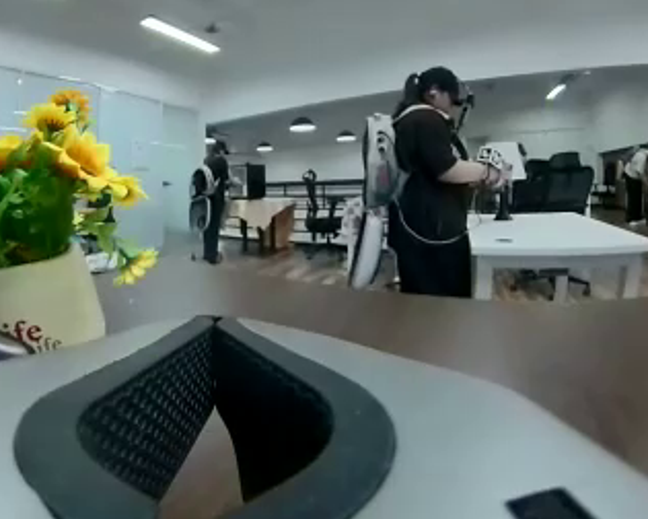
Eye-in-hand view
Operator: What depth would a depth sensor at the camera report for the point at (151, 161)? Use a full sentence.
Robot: From the viewpoint of this photo, the point at (151, 161) is 3.70 m away.
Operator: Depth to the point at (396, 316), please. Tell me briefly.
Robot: The scene depth at the point at (396, 316) is 0.61 m.
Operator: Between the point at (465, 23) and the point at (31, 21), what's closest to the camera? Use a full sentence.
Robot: Comparing the point at (465, 23) and the point at (31, 21), the smaller distance from the camera belongs to the point at (31, 21).
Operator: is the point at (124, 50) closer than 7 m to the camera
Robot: Yes
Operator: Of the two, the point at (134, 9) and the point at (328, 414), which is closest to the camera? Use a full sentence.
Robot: Of the point at (134, 9) and the point at (328, 414), the shallower in depth is the point at (328, 414).
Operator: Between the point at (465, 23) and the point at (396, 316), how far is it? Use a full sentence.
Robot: The distance of the point at (396, 316) from the point at (465, 23) is about 4.18 m.
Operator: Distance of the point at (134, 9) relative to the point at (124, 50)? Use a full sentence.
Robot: The segment joining the point at (124, 50) and the point at (134, 9) has a length of 0.60 m.
